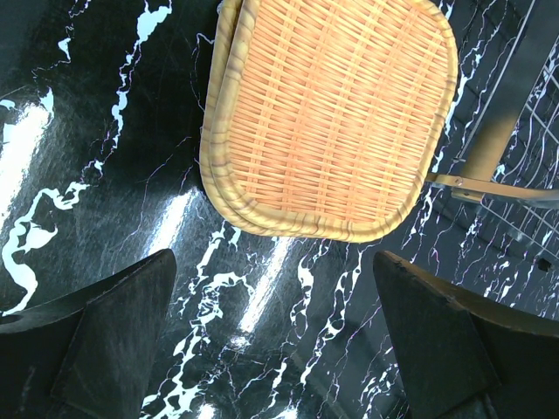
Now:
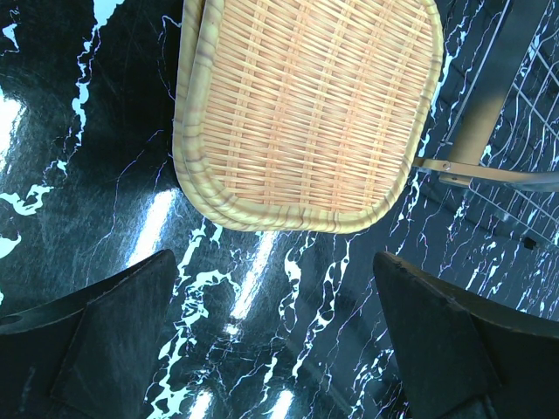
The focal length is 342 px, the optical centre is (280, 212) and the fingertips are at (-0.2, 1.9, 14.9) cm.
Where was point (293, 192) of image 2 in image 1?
[309, 200]
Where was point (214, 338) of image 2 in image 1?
[227, 339]
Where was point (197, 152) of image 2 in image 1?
[222, 157]
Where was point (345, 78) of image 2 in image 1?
[363, 94]
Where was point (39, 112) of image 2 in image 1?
[83, 116]
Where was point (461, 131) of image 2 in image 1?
[474, 149]
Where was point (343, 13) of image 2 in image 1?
[363, 35]
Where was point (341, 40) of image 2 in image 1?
[360, 59]
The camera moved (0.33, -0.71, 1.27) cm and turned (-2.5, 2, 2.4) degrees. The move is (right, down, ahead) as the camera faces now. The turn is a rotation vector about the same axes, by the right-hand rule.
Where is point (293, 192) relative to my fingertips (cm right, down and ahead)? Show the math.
Same point in image 1: (309, 200)
Lens distortion: small
With the camera's turn undone = (309, 200) rotated by (2.5, -2, -2.4) degrees = (296, 184)
Disparity in y = 184 - 192 = -8 px, too small to triangulate
Depth ~ 25.7 cm
Right of the camera = (x - centre x) * depth / focal length = (293 - 280) * 25.7 / 342 = 1.0 cm
Down from the camera = (y - centre y) * depth / focal length = (192 - 212) * 25.7 / 342 = -1.5 cm
Offset = (right, down, depth) - fingertips = (1.0, -1.5, 25.7) - (-0.2, 1.9, 14.9) = (1.2, -3.4, 10.8) cm
Between the fingers? no
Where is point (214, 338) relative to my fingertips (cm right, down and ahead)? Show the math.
Same point in image 1: (227, 339)
Lens distortion: small
With the camera's turn undone = (227, 339) rotated by (2.5, -2, -2.4) degrees = (221, 325)
Disparity in y = 325 - 338 = -13 px
Pixels from centre = 325 - 212 = 113 px
Depth = (focal length * move down - pixels from centre * move ahead) / disparity = (342 * (-0.71) - 113 * 1.27) / (-13) = (-242.82 - 143.51) / (-13) = -386.33 / (-13) = 29.7 cm
Right of the camera = (x - centre x) * depth / focal length = (214 - 280) * 29.7 / 342 = -5.7 cm
Down from the camera = (y - centre y) * depth / focal length = (338 - 212) * 29.7 / 342 = 10.9 cm
Offset = (right, down, depth) - fingertips = (-5.7, 10.9, 29.7) - (-0.2, 1.9, 14.9) = (-5.5, 9.0, 14.8) cm
Between the fingers? no
